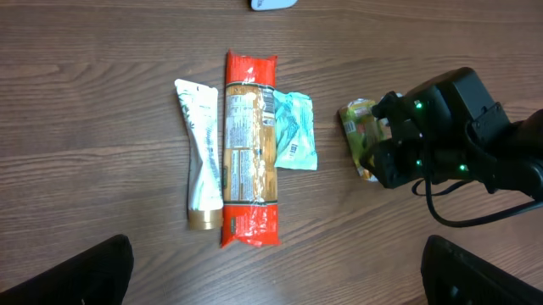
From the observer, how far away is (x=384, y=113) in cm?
39.7

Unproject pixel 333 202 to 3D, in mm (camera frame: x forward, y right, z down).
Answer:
(481, 105, 87)

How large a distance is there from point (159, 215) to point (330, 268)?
0.948 ft

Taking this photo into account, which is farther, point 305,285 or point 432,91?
point 305,285

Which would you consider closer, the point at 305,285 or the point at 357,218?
the point at 305,285

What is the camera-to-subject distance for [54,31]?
38.6 cm

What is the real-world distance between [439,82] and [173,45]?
375 mm

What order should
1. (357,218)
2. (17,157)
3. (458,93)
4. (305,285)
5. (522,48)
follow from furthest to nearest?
(522,48) → (357,218) → (305,285) → (17,157) → (458,93)

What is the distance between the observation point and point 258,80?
428 millimetres

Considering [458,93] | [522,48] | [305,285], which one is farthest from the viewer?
[522,48]

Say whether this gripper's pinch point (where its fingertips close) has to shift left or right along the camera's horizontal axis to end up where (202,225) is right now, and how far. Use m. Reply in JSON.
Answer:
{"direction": "left", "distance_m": 0.094}

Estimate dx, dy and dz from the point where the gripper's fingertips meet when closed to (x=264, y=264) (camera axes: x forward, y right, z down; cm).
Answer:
(33.7, -1.2, 14.2)

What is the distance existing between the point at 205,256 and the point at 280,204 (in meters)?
0.14

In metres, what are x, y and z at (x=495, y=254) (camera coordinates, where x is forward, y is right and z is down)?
(0.574, 0.469, 0.214)

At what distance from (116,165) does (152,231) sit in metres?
0.11

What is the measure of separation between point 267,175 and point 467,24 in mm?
617

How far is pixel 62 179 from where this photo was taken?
367 millimetres

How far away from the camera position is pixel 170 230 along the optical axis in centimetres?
39.9

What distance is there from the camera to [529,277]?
59.3 centimetres

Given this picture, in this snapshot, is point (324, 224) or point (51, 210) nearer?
point (51, 210)

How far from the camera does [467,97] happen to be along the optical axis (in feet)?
0.92

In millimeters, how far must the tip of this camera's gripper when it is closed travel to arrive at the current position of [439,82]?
288

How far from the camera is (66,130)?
1.232 feet

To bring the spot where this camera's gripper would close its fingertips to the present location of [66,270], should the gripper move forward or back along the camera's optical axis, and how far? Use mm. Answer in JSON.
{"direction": "back", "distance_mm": 26}

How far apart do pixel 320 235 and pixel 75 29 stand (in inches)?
19.31

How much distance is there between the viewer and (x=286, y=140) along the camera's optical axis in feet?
1.44

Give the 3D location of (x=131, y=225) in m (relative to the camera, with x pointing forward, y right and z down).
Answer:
(0.385, -0.198, 0.102)
